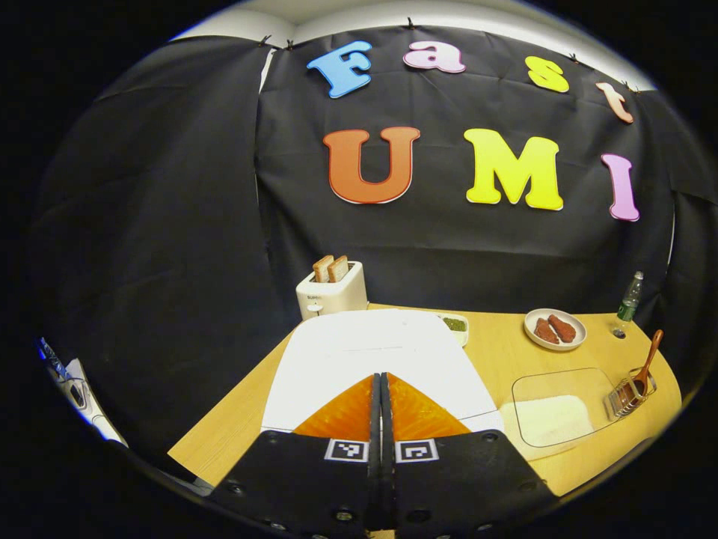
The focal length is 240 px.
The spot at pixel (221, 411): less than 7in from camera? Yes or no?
no
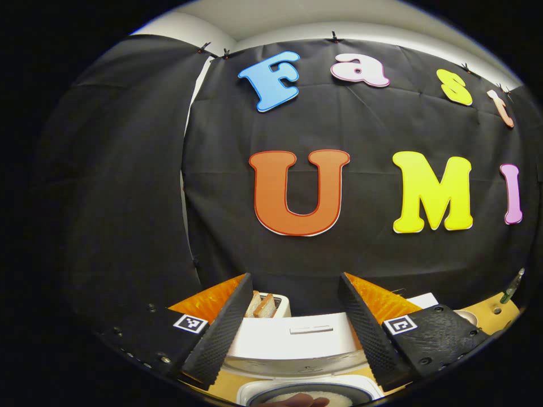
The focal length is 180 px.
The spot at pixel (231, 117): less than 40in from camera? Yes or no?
yes
